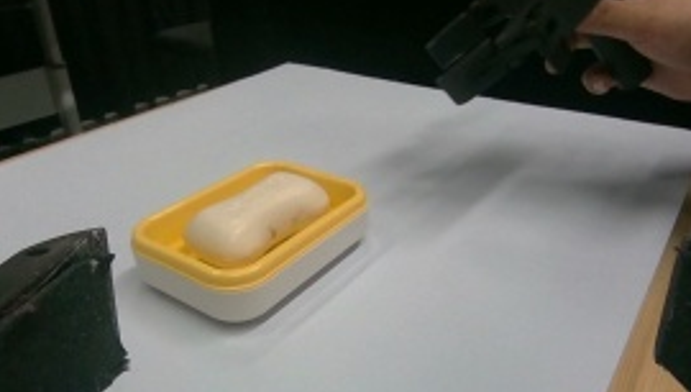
1. Say the depth of the spot at pixel (346, 275).
0.331 m
2. please estimate depth for the spot at pixel (633, 367)
0.261 m
3. How far off is the spot at pixel (47, 83) from whoever took this picture?
1.753 m
4. Depth to the spot at pixel (98, 26), please.
2.142 m
